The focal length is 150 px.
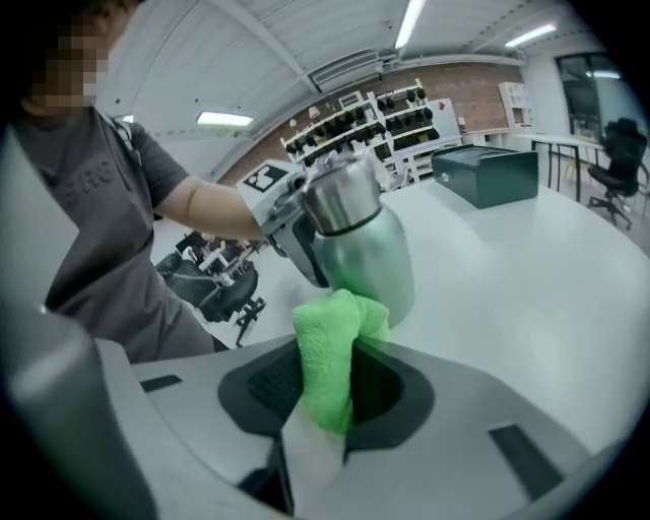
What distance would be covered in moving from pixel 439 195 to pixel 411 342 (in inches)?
13.12

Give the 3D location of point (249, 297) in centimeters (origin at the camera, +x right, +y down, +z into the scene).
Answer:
(-69.0, 32.0, 121.8)

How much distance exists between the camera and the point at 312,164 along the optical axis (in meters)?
3.046

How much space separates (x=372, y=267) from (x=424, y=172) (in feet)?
11.935

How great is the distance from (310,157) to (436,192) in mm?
3436

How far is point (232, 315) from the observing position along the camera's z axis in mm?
1272

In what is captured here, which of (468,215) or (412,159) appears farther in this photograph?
(412,159)

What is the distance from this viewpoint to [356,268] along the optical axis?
106 millimetres

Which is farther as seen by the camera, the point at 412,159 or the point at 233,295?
the point at 412,159

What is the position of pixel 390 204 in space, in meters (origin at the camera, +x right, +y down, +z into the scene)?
(0.159, -0.144, 0.369)

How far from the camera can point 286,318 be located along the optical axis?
0.213 metres

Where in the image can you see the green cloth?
(327, 350)

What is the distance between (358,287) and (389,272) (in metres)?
0.026

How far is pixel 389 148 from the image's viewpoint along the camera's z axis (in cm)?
259.0

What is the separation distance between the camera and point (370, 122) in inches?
92.08

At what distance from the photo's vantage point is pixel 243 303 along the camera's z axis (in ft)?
3.881

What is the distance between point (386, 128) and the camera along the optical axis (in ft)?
7.670

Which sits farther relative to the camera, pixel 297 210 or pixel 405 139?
pixel 405 139
